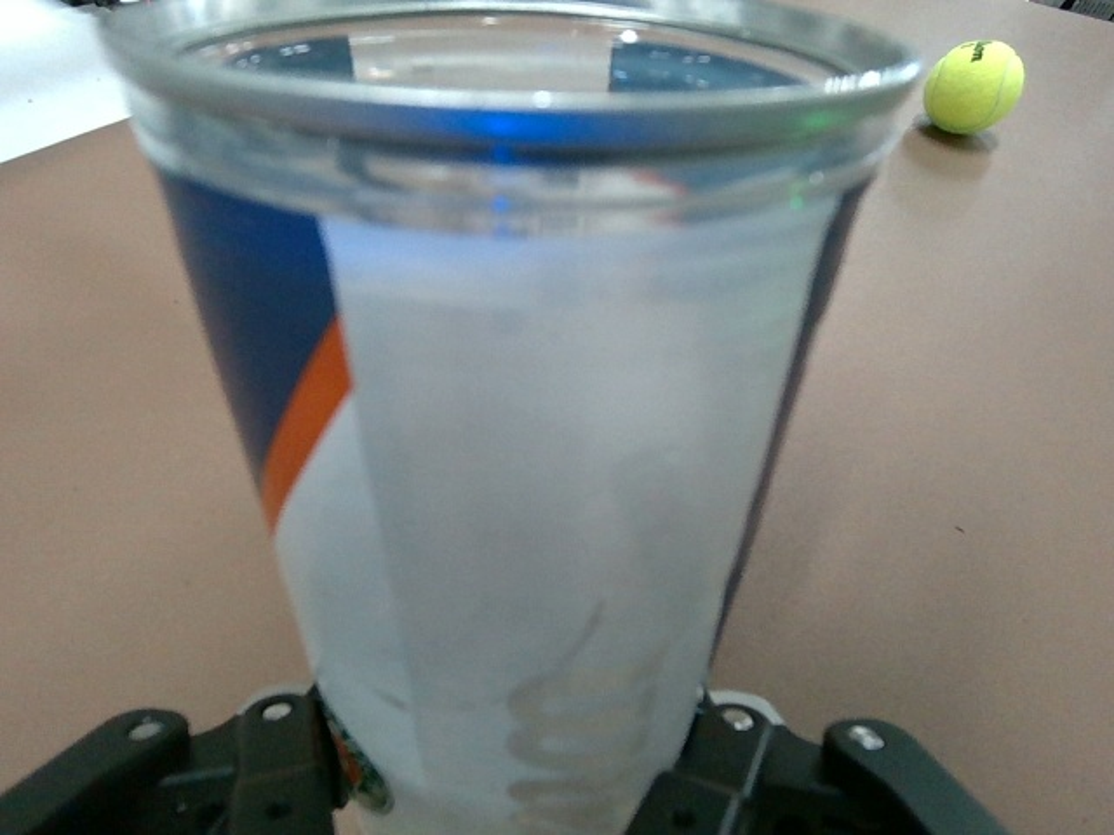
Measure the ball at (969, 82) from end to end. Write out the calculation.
Actual span: about 6.6 cm
Edge pixels: (943, 56), (1004, 117)
Span in the image = sqrt((1004 - 943)^2 + (117 - 56)^2) = 86 px
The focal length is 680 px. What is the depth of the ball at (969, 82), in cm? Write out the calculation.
Depth = focal length * actual span / span in the image = 680 * 6.6 / 86 = 52.2 cm
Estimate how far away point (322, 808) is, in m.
0.087
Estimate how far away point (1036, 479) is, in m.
0.311
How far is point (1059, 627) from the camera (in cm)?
26.2
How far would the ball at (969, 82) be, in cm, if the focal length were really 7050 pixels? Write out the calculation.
Depth = focal length * actual span / span in the image = 7050 * 6.6 / 86 = 541.0 cm
